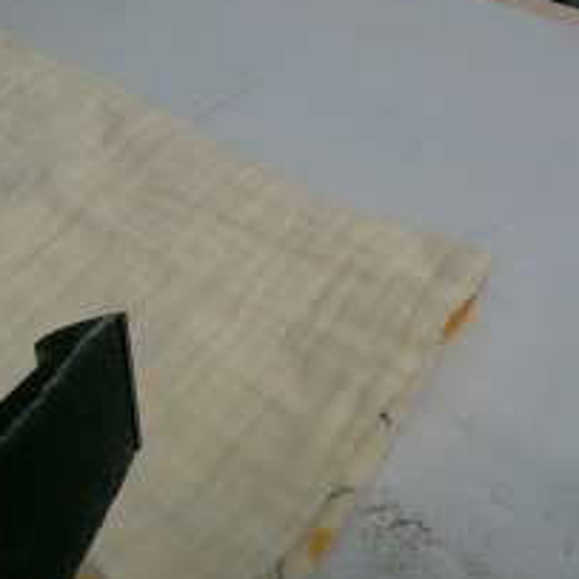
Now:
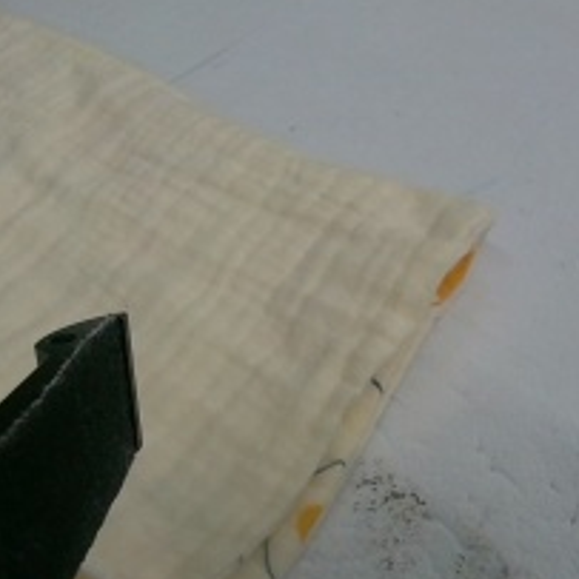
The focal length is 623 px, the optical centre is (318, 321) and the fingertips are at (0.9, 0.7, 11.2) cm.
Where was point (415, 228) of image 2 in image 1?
[423, 271]
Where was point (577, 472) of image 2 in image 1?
[571, 504]
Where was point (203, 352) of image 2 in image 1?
[222, 382]
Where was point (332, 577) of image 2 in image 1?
out of view
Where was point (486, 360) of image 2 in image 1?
[487, 397]
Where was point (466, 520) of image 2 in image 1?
[467, 547]
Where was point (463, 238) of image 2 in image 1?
[468, 281]
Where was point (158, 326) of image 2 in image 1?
[178, 356]
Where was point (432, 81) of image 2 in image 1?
[438, 130]
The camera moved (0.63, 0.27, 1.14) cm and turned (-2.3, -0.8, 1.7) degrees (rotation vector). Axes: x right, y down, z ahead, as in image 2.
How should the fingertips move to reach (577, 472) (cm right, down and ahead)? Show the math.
Same point in image 1: (571, 504)
Lens distortion: small
Without the rotation = (571, 504) rotated by (2.3, 0.8, -1.7) degrees = (583, 470)
Parallax in x = 583 - 577 = 6 px, too small to triangulate
Depth ≈ 14.6 cm
Right of the camera = (x - centre x) · depth / focal length = (577 - 318) · 14.6 / 623 = 6.1 cm
Down from the camera = (y - centre y) · depth / focal length = (472 - 321) · 14.6 / 623 = 3.5 cm
Offset = (right, down, depth) - fingertips = (6.1, 3.5, 14.6) - (0.9, 0.7, 11.2) = (5.2, 2.8, 3.4) cm
Between the fingers? no
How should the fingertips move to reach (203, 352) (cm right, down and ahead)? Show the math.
Same point in image 1: (222, 382)
Lens distortion: small
Without the rotation = (222, 382) rotated by (2.3, 0.8, -1.7) degrees = (233, 359)
Parallax in x = 233 - 203 = 30 px
Pixels from centre = 233 - 318 = -85 px
Depth = (focal length · move right - pixels from centre · move ahead) / parallax = (623 · 0.63 - (-85) · 1.14) / 30 = (392.49 - (-96.9)) / 30 = 489.39 / 30 = 16.3 cm
Right of the camera = (x - centre x) · depth / focal length = (203 - 318) · 16.3 / 623 = -3.0 cm
Down from the camera = (y - centre y) · depth / focal length = (352 - 321) · 16.3 / 623 = 0.8 cm
Offset = (right, down, depth) - fingertips = (-3.0, 0.8, 16.3) - (0.9, 0.7, 11.2) = (-3.9, 0.1, 5.1) cm
Between the fingers? no
